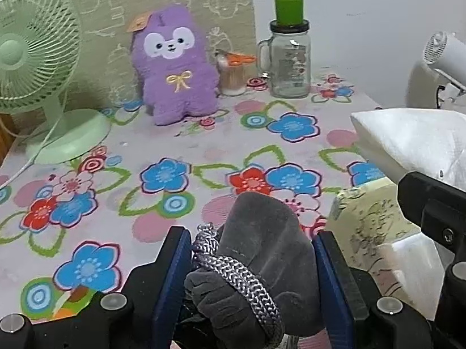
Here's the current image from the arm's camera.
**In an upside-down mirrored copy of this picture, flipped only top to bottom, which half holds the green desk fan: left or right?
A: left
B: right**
A

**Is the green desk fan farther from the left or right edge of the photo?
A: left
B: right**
B

